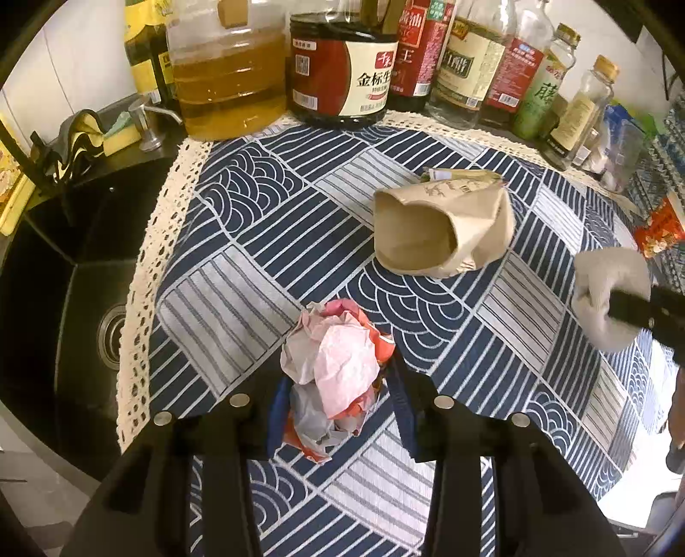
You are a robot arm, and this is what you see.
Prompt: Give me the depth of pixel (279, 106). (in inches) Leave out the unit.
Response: 8.5

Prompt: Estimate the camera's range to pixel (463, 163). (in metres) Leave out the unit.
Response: 0.223

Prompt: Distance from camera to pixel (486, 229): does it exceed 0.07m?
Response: yes

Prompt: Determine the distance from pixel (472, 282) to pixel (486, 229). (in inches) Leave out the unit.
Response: 2.4

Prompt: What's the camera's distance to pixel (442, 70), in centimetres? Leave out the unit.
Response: 19.7

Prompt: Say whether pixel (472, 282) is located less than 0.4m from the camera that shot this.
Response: yes

